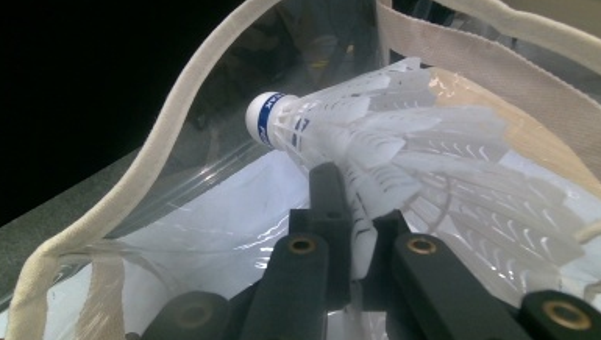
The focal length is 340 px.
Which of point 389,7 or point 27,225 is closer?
point 389,7

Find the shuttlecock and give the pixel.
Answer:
[384,150]

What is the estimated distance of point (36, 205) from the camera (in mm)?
1129

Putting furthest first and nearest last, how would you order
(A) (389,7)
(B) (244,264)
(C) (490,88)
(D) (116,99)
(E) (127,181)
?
1. (D) (116,99)
2. (B) (244,264)
3. (A) (389,7)
4. (C) (490,88)
5. (E) (127,181)

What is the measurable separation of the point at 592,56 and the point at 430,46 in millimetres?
93

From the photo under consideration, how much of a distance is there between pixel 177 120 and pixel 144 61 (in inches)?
34.62

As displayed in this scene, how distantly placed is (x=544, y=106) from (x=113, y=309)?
219 millimetres

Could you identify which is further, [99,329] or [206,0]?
[206,0]

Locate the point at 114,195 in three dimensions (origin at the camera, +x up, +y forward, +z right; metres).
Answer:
(-0.008, 0.109, -0.059)

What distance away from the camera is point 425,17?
0.185 metres

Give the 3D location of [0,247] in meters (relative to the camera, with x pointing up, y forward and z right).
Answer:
(-0.258, 1.149, -0.997)

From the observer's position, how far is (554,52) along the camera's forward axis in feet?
0.410

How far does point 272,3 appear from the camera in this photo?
180 millimetres

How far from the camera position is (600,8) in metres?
1.088

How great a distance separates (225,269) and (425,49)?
232mm

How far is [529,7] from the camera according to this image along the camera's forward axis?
1232 mm

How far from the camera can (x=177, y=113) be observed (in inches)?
5.39

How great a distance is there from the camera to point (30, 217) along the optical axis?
121.5cm
